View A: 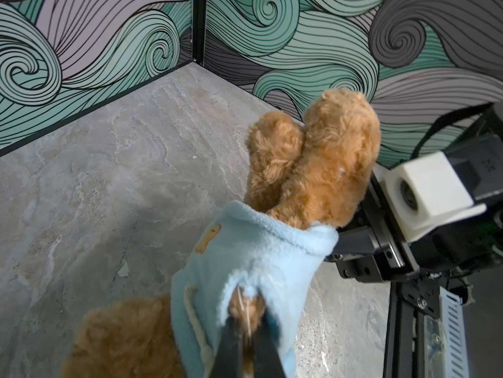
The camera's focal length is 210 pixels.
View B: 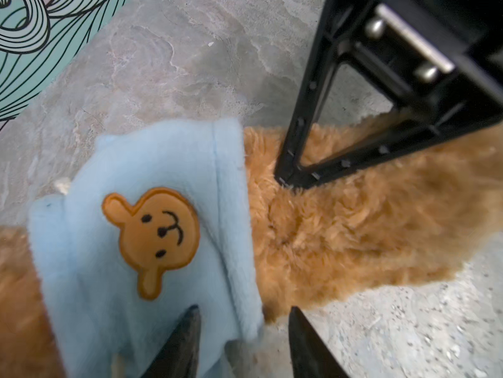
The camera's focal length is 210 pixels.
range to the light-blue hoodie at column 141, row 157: 8.5 cm
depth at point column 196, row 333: 8.0 cm
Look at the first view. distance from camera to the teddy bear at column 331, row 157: 14.9 cm
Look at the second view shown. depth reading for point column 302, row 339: 7.2 cm
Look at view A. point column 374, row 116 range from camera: 15.3 cm
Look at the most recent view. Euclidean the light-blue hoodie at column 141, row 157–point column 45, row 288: 6.1 cm
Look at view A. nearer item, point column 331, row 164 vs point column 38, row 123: Point column 331, row 164
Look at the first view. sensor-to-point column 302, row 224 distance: 14.3 cm
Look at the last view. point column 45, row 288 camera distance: 7.9 cm
